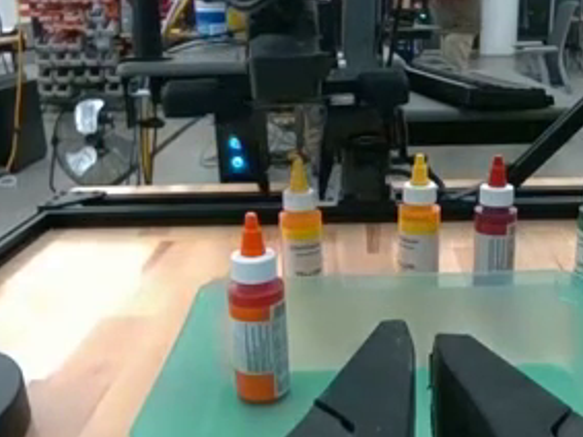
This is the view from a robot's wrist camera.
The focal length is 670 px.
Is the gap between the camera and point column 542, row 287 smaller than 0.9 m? Yes
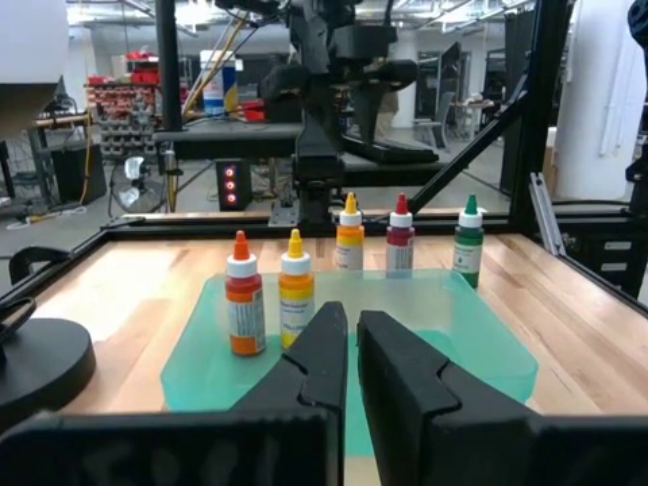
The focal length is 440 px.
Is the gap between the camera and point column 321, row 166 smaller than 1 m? Yes
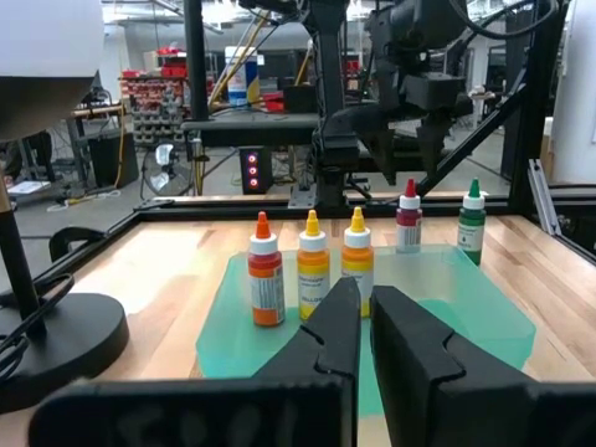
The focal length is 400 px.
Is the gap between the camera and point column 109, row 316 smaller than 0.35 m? No
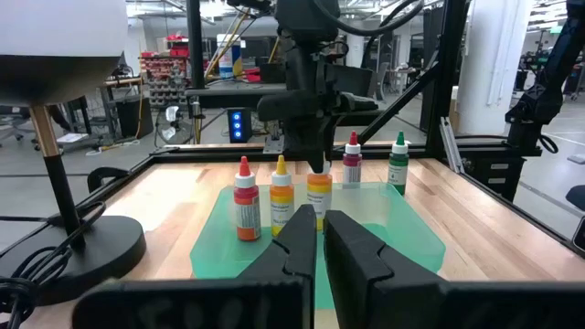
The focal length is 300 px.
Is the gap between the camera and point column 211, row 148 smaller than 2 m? Yes
